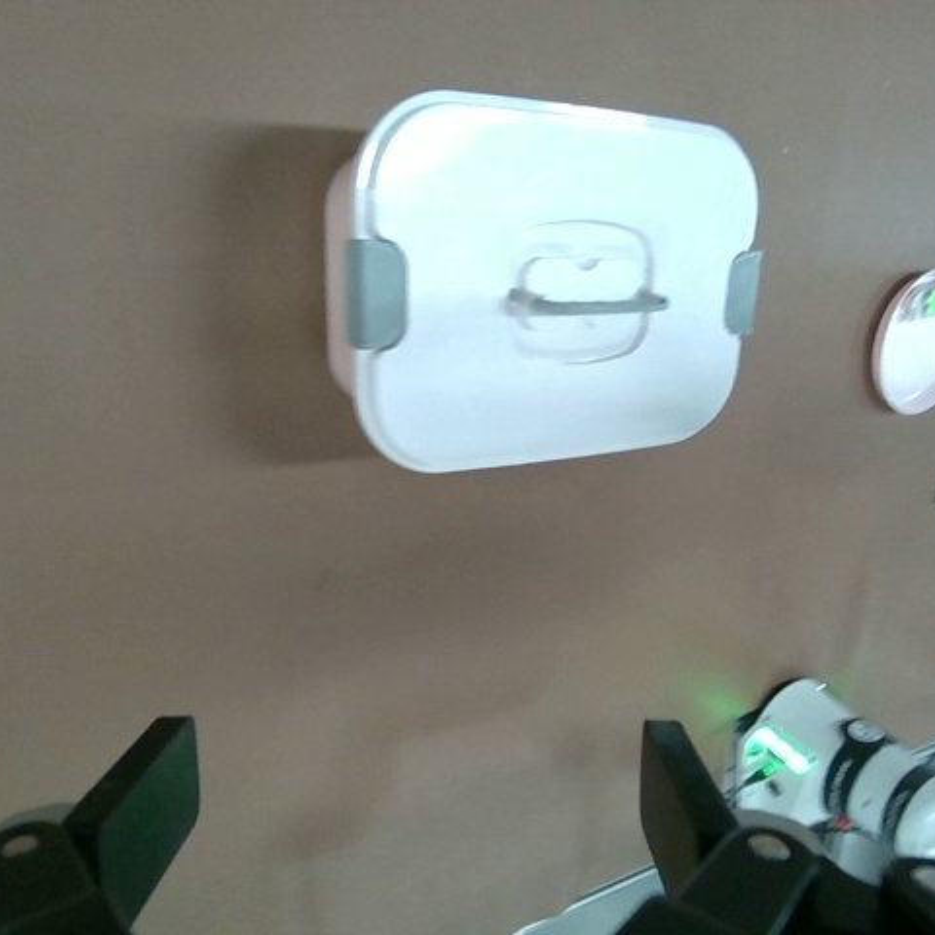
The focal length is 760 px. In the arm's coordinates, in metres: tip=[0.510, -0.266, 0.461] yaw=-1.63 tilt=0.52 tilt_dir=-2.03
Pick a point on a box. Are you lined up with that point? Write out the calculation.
Box: pixel (546, 302)
Where the gripper would land: (159, 411)
Offset right in the image ~ 0.235 m
Offset up in the image ~ 0.074 m
Image right, in the arm's axes = (cos(yaw), sin(yaw)) = (cos(-1.63), sin(-1.63)) = (-0.059, -0.998)
Image up, in the arm's axes = (-sin(yaw), cos(yaw)) = (0.998, -0.059)
Move = offset right * image right + offset up * image up = 0.235 * (-0.059, -0.998) + 0.074 * (0.998, -0.059) = (0.060, -0.239) m
Target = tip + move = (0.510, -0.266) + (0.060, -0.239) = (0.570, -0.505) m
Length of the move = sqrt(0.060**2 + (-0.239)**2) = 0.246 m
Lined up (within 0.02 m)? 0.246 >= 0.02, so no
